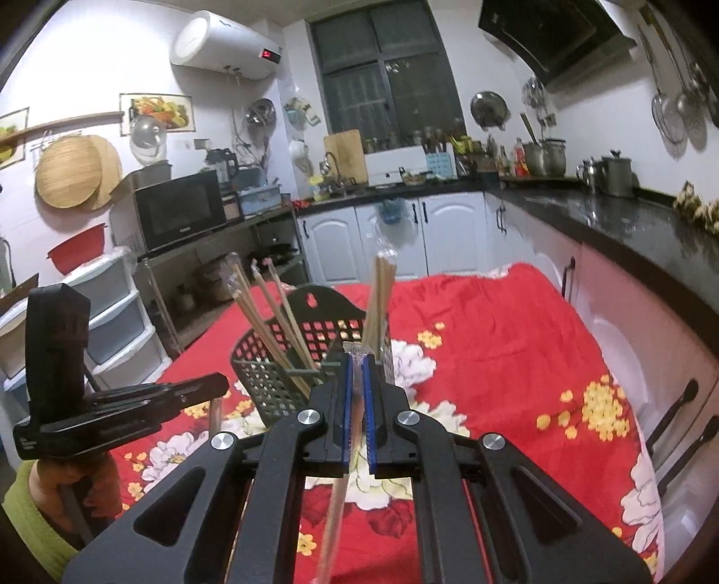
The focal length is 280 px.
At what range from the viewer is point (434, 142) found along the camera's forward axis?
1.875 meters

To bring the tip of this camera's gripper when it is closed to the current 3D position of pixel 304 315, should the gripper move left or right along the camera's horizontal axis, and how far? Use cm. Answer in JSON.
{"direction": "left", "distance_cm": 6.5}

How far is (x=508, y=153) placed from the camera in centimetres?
164.3

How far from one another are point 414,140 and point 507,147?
29.43 inches

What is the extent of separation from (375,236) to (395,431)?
1741 millimetres

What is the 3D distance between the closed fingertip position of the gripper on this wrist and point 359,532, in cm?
18.2

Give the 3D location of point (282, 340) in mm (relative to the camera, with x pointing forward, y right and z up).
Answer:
(349, -98, -60)

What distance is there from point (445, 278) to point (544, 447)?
45.9 centimetres

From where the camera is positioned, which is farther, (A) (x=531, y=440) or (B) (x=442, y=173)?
(B) (x=442, y=173)

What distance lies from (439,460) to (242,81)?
2.509 meters

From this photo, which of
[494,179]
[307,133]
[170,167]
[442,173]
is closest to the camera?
[170,167]

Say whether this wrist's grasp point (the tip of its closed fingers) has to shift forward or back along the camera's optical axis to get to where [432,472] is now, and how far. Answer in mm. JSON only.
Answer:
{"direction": "back", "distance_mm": 73}

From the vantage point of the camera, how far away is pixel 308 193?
219.3cm

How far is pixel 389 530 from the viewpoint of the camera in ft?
0.576

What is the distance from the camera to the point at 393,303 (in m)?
0.566

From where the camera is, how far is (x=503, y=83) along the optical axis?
1.440 m

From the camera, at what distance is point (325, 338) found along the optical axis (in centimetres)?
33.4

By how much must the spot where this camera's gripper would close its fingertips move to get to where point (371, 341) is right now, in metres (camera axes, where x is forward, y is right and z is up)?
(0.160, 0.014, -0.013)

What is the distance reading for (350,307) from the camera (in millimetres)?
312

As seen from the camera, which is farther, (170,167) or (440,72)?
(440,72)

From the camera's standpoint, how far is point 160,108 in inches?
40.95

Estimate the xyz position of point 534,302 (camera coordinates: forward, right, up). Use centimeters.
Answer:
(43.6, 32.7, -1.5)

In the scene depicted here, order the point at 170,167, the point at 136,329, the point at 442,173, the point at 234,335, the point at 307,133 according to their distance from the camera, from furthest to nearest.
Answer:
the point at 307,133
the point at 442,173
the point at 170,167
the point at 136,329
the point at 234,335

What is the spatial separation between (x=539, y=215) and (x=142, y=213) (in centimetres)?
131.7

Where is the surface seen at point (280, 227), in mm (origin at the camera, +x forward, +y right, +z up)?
(1890, -554, 481)

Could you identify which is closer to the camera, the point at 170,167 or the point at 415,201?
the point at 170,167

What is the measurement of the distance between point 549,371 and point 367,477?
0.259 meters
